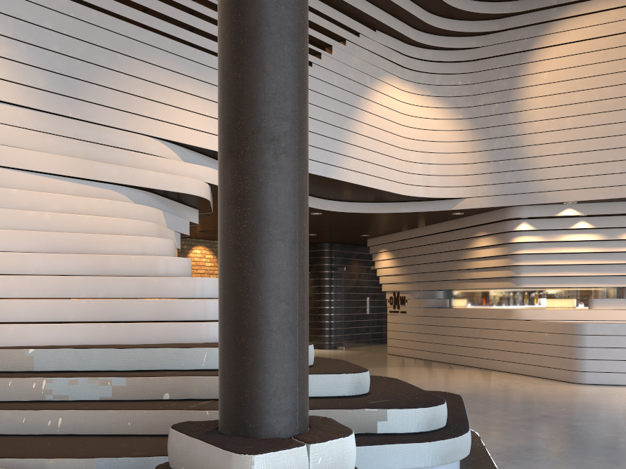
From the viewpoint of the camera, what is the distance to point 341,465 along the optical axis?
7.58 ft

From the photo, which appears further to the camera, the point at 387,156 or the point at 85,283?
the point at 387,156

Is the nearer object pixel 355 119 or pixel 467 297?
pixel 355 119

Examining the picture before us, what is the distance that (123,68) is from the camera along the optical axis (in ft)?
20.0

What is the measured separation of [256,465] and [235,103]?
1379mm

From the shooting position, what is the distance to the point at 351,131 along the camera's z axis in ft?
29.3

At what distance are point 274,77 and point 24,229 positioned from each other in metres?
3.36

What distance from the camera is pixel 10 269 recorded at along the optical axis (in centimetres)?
467

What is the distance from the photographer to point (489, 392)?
321 inches

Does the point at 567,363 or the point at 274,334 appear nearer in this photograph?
the point at 274,334

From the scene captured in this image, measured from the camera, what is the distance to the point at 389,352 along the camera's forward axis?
1399cm

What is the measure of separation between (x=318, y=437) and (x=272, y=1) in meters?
1.70

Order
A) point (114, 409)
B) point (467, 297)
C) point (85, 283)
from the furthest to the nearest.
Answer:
point (467, 297) → point (85, 283) → point (114, 409)

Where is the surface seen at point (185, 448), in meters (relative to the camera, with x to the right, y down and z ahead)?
(-0.51, 0.85, 2.37)

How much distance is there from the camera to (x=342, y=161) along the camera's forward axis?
8.67 metres

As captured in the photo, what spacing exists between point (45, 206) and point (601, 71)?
26.0 ft

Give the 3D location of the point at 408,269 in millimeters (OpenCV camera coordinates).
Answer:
(2037, 763, 13268)

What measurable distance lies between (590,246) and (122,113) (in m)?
7.35

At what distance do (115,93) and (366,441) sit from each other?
411 cm

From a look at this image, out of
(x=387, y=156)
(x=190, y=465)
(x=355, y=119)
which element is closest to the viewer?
(x=190, y=465)

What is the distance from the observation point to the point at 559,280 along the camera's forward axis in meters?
10.1

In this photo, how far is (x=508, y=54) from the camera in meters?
10.1

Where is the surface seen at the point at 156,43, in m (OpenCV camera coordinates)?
(-1.57, -1.89, 6.43)
